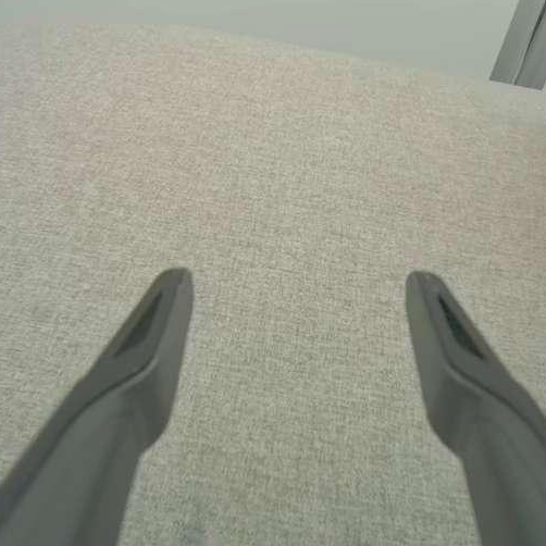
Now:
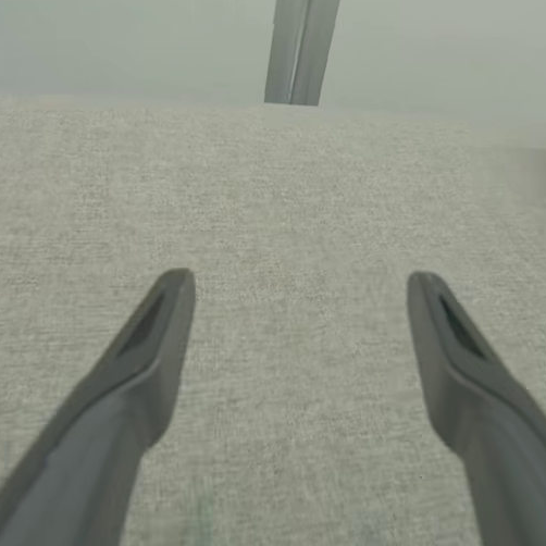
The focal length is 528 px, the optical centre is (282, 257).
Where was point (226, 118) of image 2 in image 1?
[486, 87]
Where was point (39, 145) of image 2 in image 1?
[345, 85]
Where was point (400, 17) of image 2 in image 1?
out of view
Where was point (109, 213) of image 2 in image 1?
[403, 138]
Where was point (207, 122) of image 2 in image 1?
[469, 88]
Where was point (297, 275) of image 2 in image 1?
out of view
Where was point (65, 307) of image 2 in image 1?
[380, 190]
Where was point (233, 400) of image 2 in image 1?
[500, 270]
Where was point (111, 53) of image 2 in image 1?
[361, 28]
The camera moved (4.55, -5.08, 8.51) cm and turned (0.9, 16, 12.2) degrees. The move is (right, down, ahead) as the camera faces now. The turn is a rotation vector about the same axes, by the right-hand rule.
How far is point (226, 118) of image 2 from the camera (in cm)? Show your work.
In image 1: (486, 87)
Lens distortion: small
Corrected for the turn = (486, 87) rotated by (-0.9, -16, -12.2) degrees = (293, 83)
Disparity in x = 293 - 226 = 67 px
Pixels from centre = 293 - 282 = 11 px
Depth = (focal length · move right - pixels from centre · move ahead) / disparity = (528 · 4.55 - 11 · 8.51) / 67 = (2402.4 - 93.61) / 67 = 2308.79 / 67 = 34.5 cm
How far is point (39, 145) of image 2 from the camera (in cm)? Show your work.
In image 1: (345, 85)
Lens distortion: small
Corrected for the turn = (345, 85) rotated by (-0.9, -16, -12.2) degrees = (160, 98)
Disparity in x = 160 - 39 = 121 px
Pixels from centre = 160 - 282 = -122 px
Depth = (focal length · move right - pixels from centre · move ahead) / disparity = (528 · 4.55 - (-122) · 8.51) / 121 = (2402.4 - (-1038.22)) / 121 = 3440.62 / 121 = 28.4 cm
